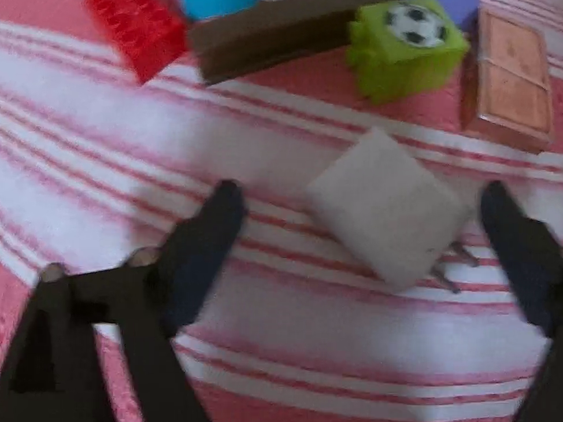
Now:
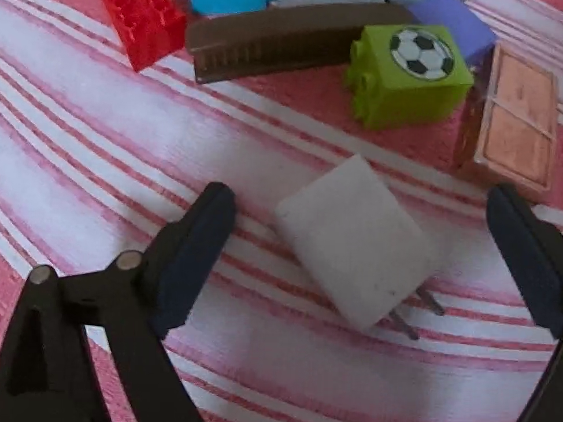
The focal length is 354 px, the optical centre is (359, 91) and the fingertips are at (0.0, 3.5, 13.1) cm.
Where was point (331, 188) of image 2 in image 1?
[357, 164]
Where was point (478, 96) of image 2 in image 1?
[472, 60]
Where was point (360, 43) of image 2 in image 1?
[357, 23]
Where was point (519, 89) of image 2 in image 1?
[509, 48]
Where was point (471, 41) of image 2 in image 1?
[458, 9]
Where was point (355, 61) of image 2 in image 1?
[355, 41]
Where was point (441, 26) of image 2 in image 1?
out of view
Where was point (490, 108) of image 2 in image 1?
[486, 69]
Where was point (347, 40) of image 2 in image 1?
[342, 23]
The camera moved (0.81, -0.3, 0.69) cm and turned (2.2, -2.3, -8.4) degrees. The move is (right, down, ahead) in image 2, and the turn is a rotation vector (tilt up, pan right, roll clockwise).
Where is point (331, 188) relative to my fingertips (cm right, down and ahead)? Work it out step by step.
Match in image 1: (357, 164)
Lens distortion: small
Corrected for the turn = (357, 164) rotated by (-2.2, 2.3, 8.4) degrees = (359, 178)
Disparity in x = 359 − 331 = 28 px
Pixels from centre = 359 − 359 = 0 px
Depth = (focal length × move right − pixels from centre × move ahead) ÷ disparity = (354 × 0.81 − 0 × 0.69) ÷ 28 = (286.74 − 0) ÷ 28 = 286.74 ÷ 28 = 10.2 cm
Right of the camera = (x − centre x) × depth ÷ focal length = (331 − 359) × 10.2 ÷ 354 = -0.8 cm
Down from the camera = (y − centre y) × depth ÷ focal length = (188 − 91) × 10.2 ÷ 354 = 2.8 cm
From the fingertips = (right, down, depth) − fingertips = (-0.8, 2.8, 10.2) − (0.0, 3.5, 13.1) = (-0.8, -0.7, -2.9) cm
Would the fingertips close on that exact spot? maybe
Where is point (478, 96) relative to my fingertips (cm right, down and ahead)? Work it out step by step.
Match in image 1: (472, 60)
Lens distortion: small
Corrected for the turn = (472, 60) rotated by (-2.2, 2.3, 8.4) degrees = (490, 91)
Disparity in x = 490 − 478 = 12 px
Pixels from centre = 490 − 359 = 131 px
Depth = (focal length × move right − pixels from centre × move ahead) ÷ disparity = (354 × 0.81 − 131 × 0.69) ÷ 12 = (286.74 − 90.39) ÷ 12 = 196.35 ÷ 12 = 16.4 cm
Right of the camera ≈ 5.7 cm
Down from the camera ≈ 0.3 cm
From the fingertips = (right, down, depth) − fingertips = (5.7, 0.3, 16.4) − (0.0, 3.5, 13.1) = (5.7, -3.2, 3.3) cm
Would the fingertips close on that exact spot? no
